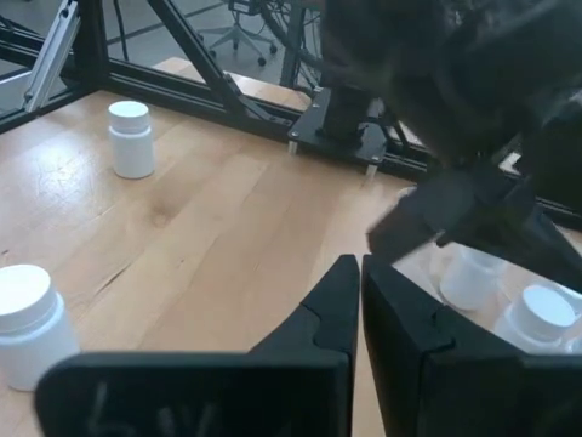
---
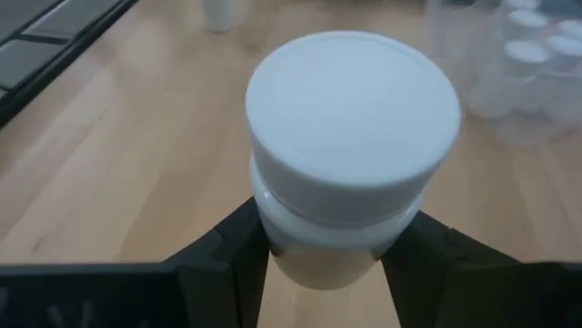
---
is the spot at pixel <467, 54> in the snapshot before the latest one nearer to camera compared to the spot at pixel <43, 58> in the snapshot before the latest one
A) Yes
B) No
A
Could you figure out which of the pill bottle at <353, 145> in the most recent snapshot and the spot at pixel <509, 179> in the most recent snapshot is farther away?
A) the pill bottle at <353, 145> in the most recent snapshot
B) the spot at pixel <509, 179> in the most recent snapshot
B
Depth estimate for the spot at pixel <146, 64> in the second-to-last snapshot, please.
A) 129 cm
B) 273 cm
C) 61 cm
C
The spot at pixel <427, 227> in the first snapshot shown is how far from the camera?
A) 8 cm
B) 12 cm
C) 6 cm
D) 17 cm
D
